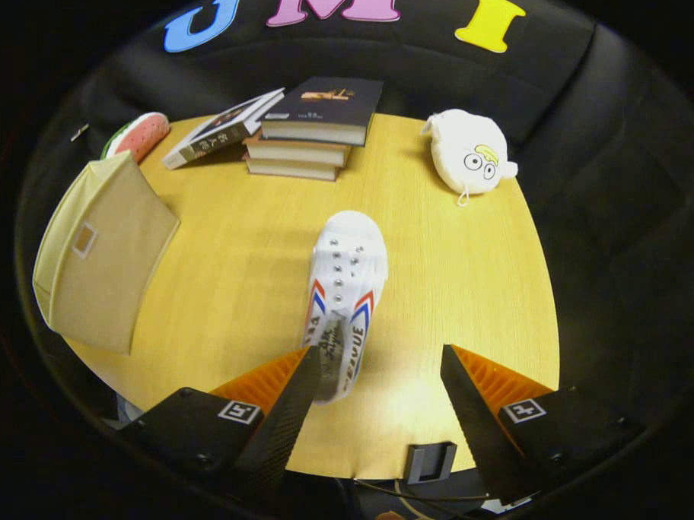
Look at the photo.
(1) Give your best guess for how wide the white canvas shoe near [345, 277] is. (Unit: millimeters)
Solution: 66 millimeters.
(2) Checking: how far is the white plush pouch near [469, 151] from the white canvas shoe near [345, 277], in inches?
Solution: 11.5 inches.
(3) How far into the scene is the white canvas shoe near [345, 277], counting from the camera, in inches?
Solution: 10.0 inches.
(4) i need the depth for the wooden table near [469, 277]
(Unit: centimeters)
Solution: 32.5 centimeters.
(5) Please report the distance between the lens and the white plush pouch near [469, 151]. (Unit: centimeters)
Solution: 34.7 centimeters.
